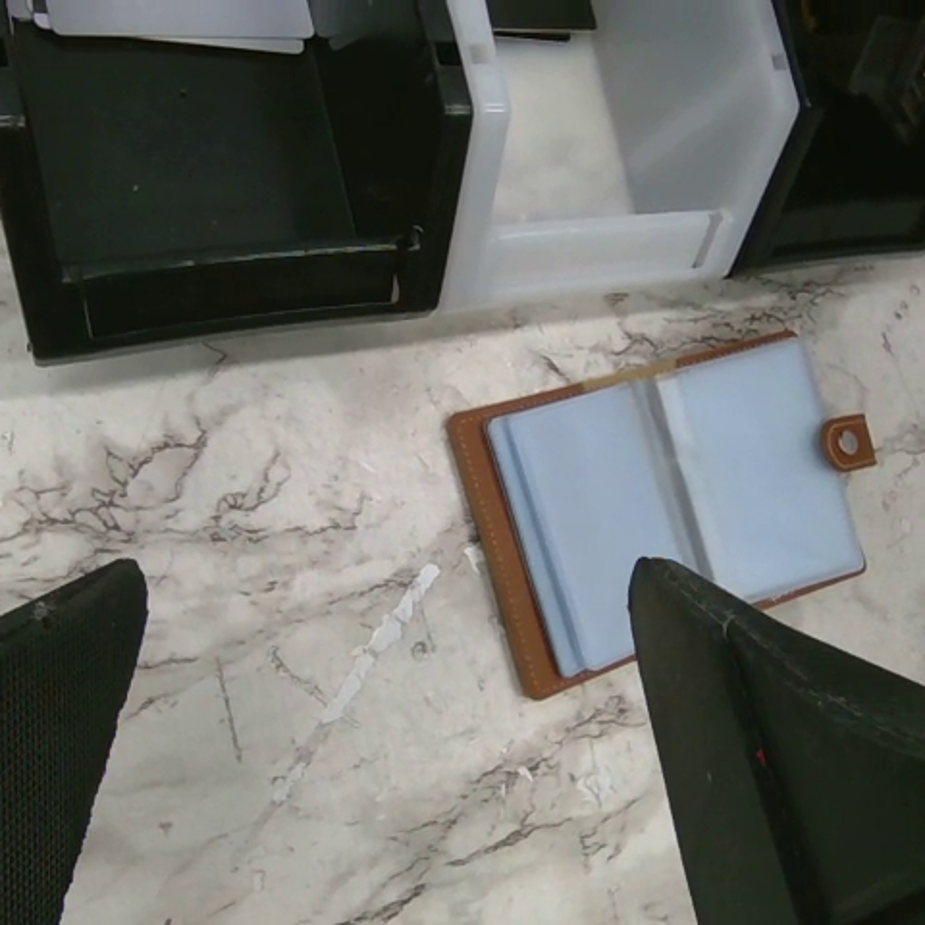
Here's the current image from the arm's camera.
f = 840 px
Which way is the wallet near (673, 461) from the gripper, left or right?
Right!
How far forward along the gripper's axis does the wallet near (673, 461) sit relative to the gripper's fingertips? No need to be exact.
About 13 centimeters along the axis.
